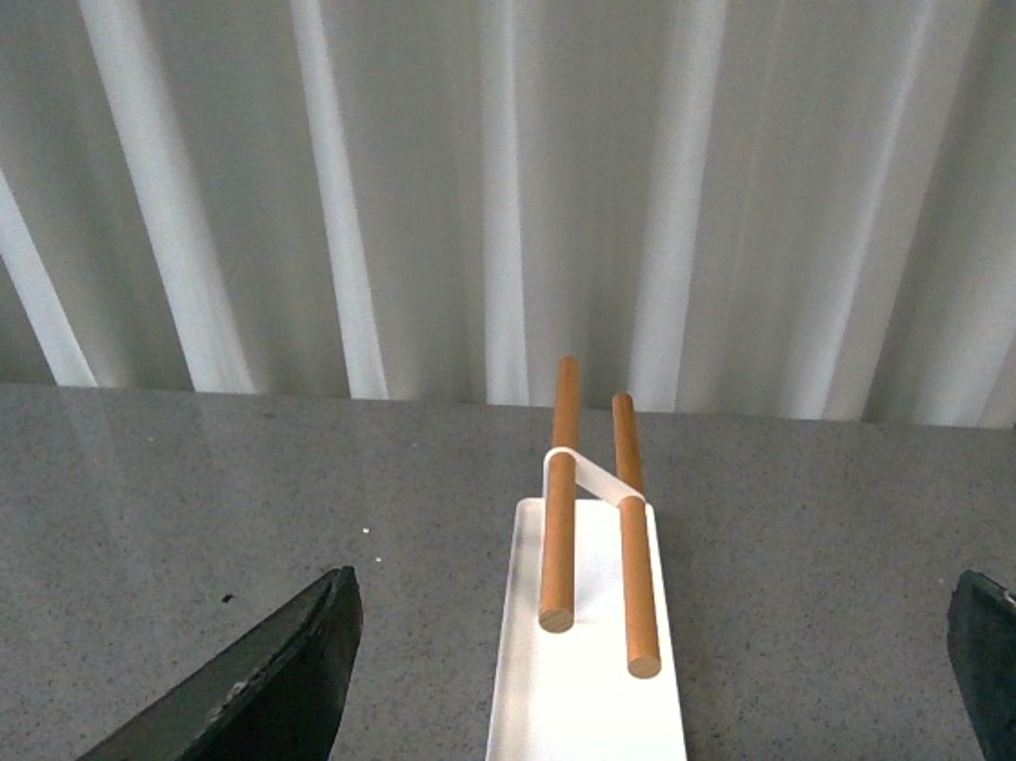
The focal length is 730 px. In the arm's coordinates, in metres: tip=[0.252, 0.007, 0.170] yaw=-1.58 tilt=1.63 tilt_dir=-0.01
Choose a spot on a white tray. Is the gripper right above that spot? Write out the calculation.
White tray: pixel (575, 727)
Going straight down, the gripper lands: below the image
Gap right in the image: about -0.005 m
Gap up in the image: about 0.210 m
Image right, in the arm's axes = (cos(yaw), sin(yaw)) = (cos(-1.58), sin(-1.58)) = (-0.009, -1.000)
Image up, in the arm's axes = (-sin(yaw), cos(yaw)) = (1.000, -0.009)
Move = gap right * image right + gap up * image up = -0.005 * (-0.009, -1.000) + 0.210 * (1.000, -0.009) = (0.210, 0.003) m
Target = tip + move = (0.252, 0.007) + (0.210, 0.003) = (0.462, 0.010) m
Distance to move = sqrt(0.210^2 + 0.003^2) = 0.210 m
Lined up (within 0.02 m)? 0.210 >= 0.02, so no
